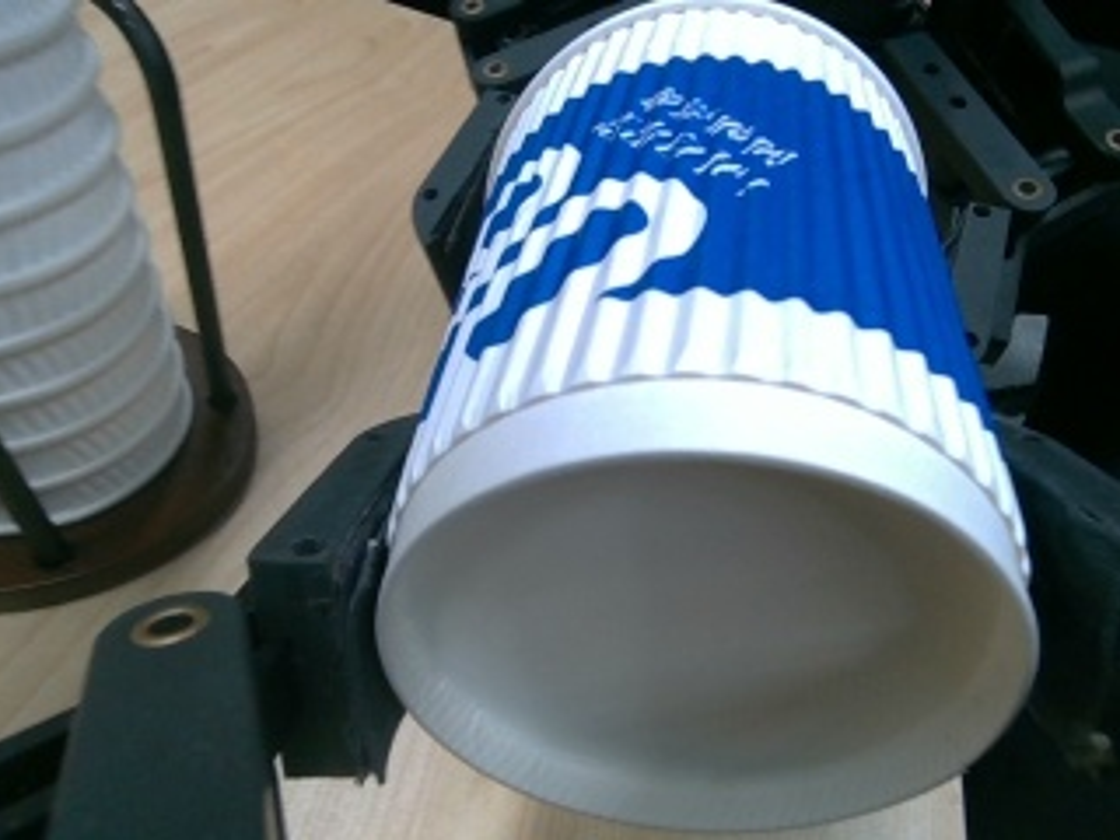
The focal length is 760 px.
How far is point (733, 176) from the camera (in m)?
0.074
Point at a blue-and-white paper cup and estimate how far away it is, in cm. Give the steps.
Location: (708, 621)
Edge pixels: (425, 414), (988, 414)
Apparent size = 988 − 425 = 563 px
Real size ≈ 5.1 cm
Distance from the camera = focal length × real size / apparent size = 760 × 5.1 / 563 = 6.9 cm
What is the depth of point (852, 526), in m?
0.063
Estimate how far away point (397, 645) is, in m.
0.071
